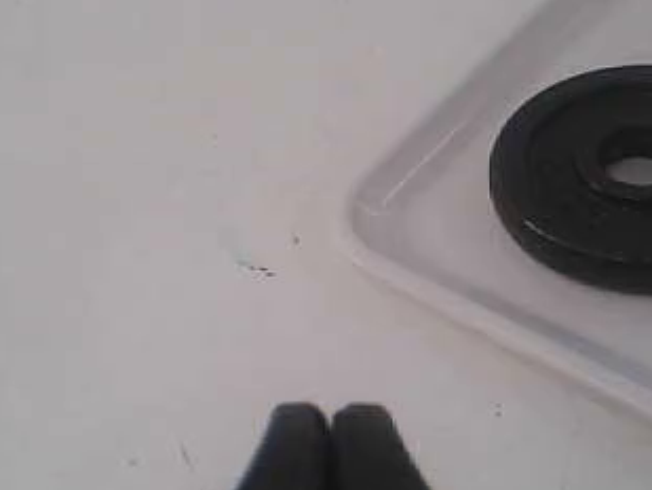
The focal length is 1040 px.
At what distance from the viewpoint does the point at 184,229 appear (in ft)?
1.14

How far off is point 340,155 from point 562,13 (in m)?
0.11

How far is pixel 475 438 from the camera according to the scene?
0.27m

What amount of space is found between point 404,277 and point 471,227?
0.100 feet

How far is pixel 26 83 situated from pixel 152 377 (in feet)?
0.58

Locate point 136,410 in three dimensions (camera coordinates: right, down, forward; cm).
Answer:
(-5.4, 4.7, 29.5)

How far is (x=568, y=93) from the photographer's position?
344mm

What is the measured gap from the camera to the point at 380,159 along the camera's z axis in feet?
1.16

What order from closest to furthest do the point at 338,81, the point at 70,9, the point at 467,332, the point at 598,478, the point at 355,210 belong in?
the point at 598,478 < the point at 467,332 < the point at 355,210 < the point at 338,81 < the point at 70,9

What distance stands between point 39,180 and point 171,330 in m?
0.10

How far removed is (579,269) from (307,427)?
201 mm

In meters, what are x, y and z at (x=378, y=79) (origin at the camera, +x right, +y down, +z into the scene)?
(0.020, -0.063, 0.390)

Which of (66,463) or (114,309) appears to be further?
(114,309)

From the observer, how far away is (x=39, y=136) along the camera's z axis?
39.8cm

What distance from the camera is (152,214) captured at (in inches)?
13.97

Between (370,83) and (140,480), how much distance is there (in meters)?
0.18

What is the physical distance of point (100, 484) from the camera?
0.28 meters

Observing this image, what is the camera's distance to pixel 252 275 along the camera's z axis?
0.33 meters

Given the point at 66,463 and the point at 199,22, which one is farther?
the point at 199,22

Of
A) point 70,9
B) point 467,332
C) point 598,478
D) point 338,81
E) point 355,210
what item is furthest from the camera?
point 70,9

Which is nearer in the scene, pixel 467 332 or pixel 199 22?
pixel 467 332

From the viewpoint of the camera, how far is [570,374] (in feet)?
0.92

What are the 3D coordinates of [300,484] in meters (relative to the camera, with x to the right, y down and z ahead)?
(-0.002, 0.022, 0.096)
